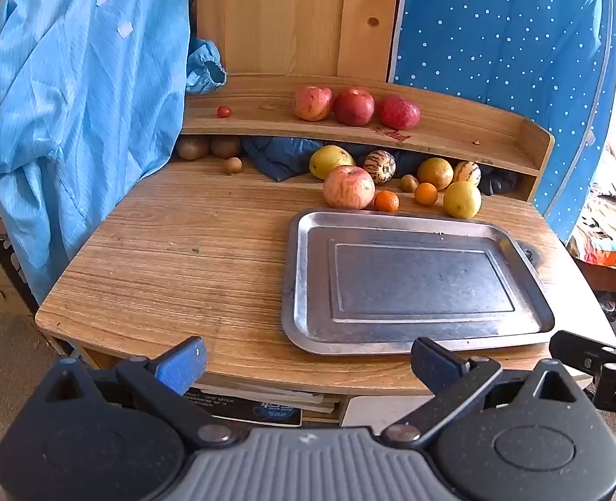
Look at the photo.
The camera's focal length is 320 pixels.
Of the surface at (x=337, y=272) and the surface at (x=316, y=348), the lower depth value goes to the surface at (x=316, y=348).
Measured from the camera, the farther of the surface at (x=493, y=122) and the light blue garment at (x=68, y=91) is the surface at (x=493, y=122).
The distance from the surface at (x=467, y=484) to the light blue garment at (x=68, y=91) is 18 inches.
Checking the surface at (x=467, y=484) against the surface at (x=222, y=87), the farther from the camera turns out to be the surface at (x=222, y=87).
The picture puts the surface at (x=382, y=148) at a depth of 20 inches.
